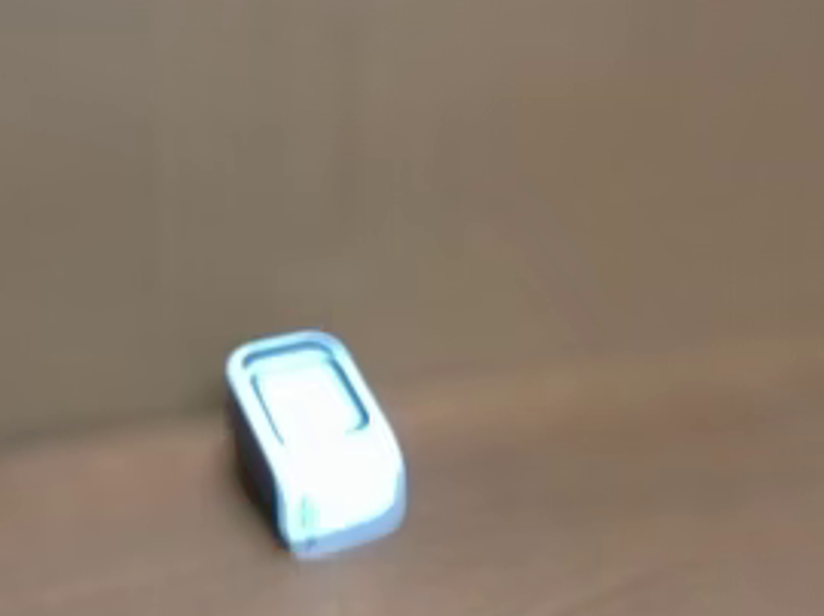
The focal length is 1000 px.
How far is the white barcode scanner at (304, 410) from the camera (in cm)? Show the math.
Physical size ≈ 15.1 cm
Opposite edges: (282, 336), (345, 546)
Size in the image = sqrt((345 - 282)^2 + (546 - 336)^2) = 219 px
Distance from the camera = focal length * physical size / size in the image = 1000 * 15.1 / 219 = 68.9 cm
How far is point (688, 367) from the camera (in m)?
0.90
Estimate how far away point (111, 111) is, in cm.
63.6
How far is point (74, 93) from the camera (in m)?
0.62
